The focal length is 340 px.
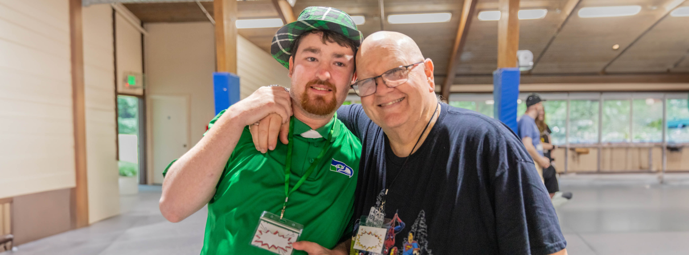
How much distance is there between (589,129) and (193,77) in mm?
11846

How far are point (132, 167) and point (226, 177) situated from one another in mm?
6481

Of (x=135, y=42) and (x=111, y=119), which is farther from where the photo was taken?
(x=135, y=42)

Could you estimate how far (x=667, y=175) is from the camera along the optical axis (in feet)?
33.0

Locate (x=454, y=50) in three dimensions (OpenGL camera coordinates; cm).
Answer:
(287, 200, -886)

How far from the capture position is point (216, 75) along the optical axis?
4.89m

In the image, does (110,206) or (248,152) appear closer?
(248,152)

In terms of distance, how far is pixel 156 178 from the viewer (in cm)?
872

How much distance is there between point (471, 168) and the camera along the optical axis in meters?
0.97

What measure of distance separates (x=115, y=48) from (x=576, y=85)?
490 inches

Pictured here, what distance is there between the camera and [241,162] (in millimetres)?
1205

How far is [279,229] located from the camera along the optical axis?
1.11 meters

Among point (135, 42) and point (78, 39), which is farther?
point (135, 42)

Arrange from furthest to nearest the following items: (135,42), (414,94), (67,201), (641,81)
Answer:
(641,81) → (135,42) → (67,201) → (414,94)

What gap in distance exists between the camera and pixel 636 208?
18.8 feet

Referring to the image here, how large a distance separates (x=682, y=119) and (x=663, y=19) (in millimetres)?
4885

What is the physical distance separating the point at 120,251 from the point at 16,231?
4.53 feet

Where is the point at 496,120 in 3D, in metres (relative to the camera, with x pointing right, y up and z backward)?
(0.45, 0.02, -1.01)

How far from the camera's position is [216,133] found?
105 centimetres

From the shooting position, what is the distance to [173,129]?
8.59 m

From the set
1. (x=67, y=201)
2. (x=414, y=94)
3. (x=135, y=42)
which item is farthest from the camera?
(x=135, y=42)

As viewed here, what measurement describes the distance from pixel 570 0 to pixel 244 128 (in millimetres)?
8381

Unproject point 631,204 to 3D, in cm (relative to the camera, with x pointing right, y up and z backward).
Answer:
(512, -137, -607)
